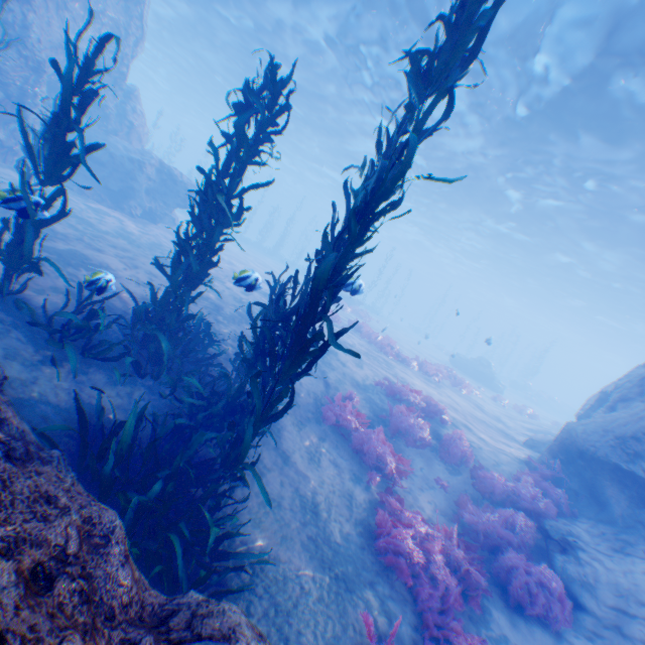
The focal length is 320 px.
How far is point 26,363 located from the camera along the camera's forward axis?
437 cm

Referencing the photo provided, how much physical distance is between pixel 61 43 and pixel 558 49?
59.7 feet

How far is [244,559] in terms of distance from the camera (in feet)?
14.8

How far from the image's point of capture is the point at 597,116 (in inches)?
500

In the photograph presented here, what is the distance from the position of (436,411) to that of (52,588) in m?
10.5

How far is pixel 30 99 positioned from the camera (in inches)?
456

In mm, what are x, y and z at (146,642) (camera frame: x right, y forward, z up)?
(-1240, 2273, -2256)

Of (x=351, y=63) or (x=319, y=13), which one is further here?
(x=351, y=63)

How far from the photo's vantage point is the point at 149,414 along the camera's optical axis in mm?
5375

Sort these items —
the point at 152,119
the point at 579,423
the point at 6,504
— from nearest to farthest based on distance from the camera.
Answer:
1. the point at 6,504
2. the point at 579,423
3. the point at 152,119

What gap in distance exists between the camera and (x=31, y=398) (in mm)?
4082

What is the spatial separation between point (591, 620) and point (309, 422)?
6.55m

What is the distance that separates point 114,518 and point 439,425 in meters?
9.94

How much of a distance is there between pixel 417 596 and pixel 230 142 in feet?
27.8

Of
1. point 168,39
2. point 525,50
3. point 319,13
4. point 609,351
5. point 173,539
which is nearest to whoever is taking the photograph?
point 173,539

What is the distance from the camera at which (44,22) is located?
11.4 metres

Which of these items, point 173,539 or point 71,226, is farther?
point 71,226

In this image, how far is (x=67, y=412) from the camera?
14.2 ft

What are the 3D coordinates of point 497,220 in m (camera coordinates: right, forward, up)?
(14.78, 27.27, 8.65)

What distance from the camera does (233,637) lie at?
8.11 ft

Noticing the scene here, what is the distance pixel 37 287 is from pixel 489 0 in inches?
607

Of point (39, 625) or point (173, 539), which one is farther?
point (173, 539)

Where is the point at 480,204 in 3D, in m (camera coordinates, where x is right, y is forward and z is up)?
(12.73, 26.03, 9.56)
